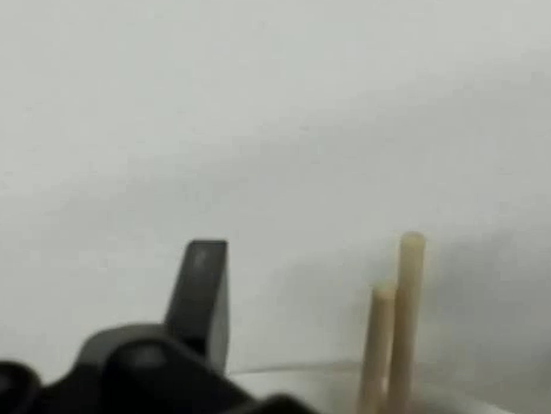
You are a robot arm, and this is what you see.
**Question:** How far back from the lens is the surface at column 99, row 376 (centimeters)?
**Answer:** Roughly 11 cm.

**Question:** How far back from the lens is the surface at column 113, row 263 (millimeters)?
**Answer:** Roughly 212 mm.

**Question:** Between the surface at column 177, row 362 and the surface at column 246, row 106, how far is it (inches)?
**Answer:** Roughly 4 in.

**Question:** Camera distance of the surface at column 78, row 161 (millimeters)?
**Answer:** Roughly 204 mm.

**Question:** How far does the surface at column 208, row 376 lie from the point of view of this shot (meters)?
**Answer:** Roughly 0.11 m.

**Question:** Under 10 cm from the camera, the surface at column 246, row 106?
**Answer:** No.

